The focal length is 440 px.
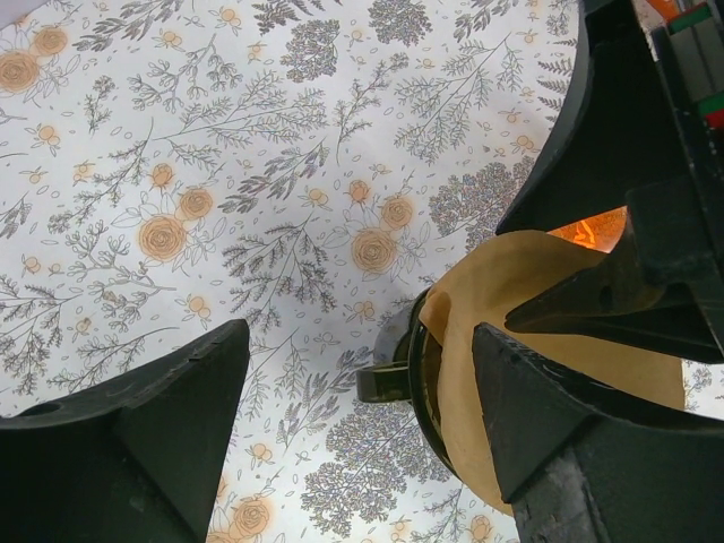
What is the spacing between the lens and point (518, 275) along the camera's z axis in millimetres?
174

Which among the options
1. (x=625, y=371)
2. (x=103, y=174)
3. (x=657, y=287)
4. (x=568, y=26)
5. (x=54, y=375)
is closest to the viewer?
(x=657, y=287)

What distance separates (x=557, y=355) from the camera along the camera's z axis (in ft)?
0.575

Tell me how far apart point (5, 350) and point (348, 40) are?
40.2cm

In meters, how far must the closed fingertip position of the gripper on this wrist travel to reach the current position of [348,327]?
0.230

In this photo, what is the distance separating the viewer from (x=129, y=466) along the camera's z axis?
74mm

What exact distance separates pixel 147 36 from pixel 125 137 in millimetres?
100

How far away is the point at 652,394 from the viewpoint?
16.6 cm

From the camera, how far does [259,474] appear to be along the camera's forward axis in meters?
0.355

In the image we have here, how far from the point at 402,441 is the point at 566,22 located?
1.430 ft

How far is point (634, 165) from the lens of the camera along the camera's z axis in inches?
6.27

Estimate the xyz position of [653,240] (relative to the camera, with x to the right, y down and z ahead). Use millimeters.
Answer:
(59, -7, 89)

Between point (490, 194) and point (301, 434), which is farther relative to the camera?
point (490, 194)

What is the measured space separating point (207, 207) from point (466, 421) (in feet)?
1.000

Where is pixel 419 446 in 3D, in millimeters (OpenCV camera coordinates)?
(46, 143, 368)

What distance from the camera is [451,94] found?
41.8 cm

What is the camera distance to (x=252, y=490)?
353 mm

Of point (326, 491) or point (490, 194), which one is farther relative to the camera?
point (490, 194)

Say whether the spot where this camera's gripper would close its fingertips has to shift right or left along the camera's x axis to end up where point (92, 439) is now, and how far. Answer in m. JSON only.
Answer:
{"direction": "left", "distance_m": 0.038}

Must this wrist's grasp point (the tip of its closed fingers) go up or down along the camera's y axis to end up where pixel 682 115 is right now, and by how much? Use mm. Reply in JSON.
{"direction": "up", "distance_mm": 53}

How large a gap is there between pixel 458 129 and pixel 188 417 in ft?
1.244

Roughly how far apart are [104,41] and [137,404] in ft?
1.458

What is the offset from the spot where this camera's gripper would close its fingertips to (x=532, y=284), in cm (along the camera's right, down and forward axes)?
(6.9, -1.6, 2.7)

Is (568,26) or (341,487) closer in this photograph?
(341,487)

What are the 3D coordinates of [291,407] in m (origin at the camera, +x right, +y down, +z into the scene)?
(-0.060, 0.109, 0.365)

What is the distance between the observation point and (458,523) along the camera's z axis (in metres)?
0.362

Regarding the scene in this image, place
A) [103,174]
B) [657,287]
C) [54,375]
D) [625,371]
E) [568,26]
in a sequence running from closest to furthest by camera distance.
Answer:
[657,287], [625,371], [54,375], [103,174], [568,26]
